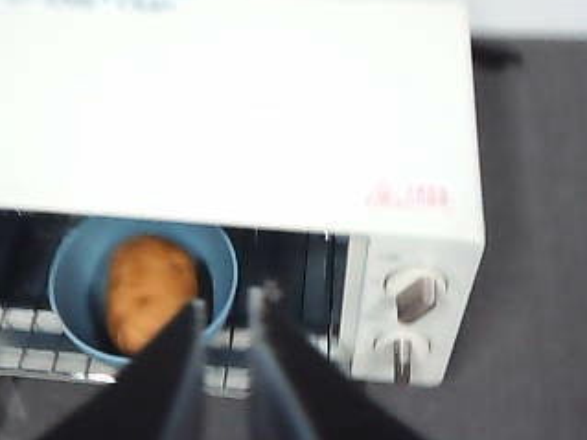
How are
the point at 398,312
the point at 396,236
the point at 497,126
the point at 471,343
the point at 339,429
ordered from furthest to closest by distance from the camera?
the point at 497,126, the point at 471,343, the point at 398,312, the point at 396,236, the point at 339,429

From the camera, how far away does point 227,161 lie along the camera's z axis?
0.492 m

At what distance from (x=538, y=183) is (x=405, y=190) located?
313 mm

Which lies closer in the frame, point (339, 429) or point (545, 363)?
point (339, 429)

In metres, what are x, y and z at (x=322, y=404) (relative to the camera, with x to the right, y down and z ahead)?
(0.003, 0.021, 0.096)

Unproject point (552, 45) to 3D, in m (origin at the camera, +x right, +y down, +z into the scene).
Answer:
(0.265, -0.180, 0.862)

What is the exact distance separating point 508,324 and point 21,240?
1.243 feet

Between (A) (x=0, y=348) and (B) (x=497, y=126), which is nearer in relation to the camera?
(A) (x=0, y=348)

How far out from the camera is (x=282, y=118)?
513mm

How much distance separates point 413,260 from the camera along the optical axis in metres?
0.485

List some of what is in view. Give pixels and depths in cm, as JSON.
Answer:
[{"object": "bowl", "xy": [142, 282], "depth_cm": 50.9}]

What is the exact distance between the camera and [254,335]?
0.120m

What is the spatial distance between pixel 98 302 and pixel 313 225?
0.581 feet

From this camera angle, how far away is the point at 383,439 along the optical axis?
0.090m

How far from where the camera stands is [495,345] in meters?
0.659

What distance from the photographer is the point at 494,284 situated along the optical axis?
0.691m

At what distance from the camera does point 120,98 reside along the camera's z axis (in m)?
0.518
